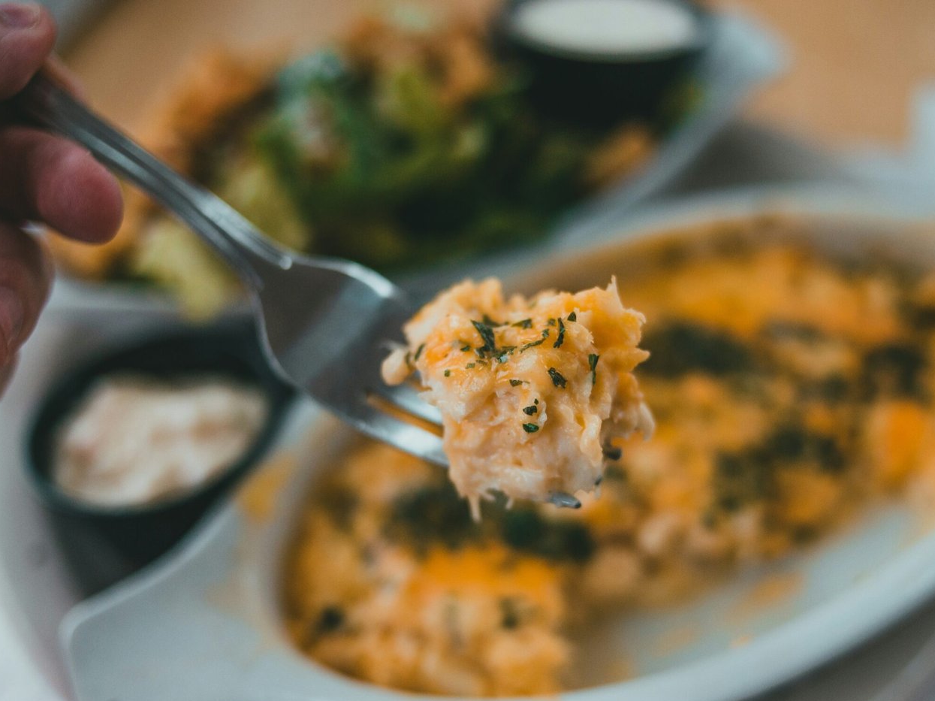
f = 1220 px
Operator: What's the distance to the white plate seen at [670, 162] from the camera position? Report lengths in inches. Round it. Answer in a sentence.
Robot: The distance from the camera to the white plate seen at [670, 162] is 12 inches.
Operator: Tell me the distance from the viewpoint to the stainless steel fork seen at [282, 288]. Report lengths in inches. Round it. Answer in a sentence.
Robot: Along the camera's viewing axis, the stainless steel fork seen at [282, 288] is 8 inches out.
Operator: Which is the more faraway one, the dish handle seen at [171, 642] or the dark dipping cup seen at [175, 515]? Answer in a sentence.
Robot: Out of the dish handle seen at [171, 642] and the dark dipping cup seen at [175, 515], the one further from the camera is the dark dipping cup.
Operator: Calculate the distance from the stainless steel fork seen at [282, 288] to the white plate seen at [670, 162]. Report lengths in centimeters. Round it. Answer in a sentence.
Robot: The Euclidean distance from the stainless steel fork seen at [282, 288] to the white plate seen at [670, 162] measures 15 centimeters.
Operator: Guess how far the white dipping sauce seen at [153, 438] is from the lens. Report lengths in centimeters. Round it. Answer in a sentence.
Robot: Relative to the camera, the white dipping sauce seen at [153, 438] sits at a depth of 25 centimeters.
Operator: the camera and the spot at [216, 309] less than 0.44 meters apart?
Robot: Yep.
